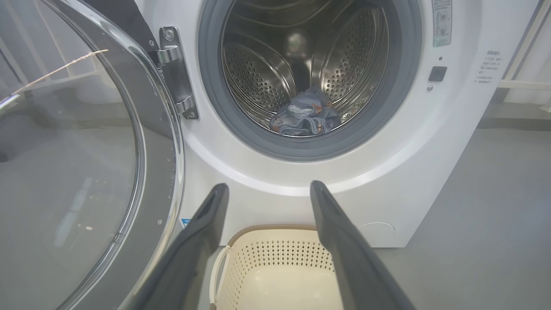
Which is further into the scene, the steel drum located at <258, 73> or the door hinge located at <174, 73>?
steel drum
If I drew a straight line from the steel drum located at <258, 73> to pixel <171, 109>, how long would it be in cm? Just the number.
43.2
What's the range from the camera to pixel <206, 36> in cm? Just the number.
30.9
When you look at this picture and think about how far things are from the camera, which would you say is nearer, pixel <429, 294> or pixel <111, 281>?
pixel <111, 281>
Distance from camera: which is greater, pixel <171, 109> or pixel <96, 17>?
pixel <171, 109>
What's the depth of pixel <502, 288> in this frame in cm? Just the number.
46.4
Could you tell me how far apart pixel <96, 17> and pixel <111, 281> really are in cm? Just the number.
26.4
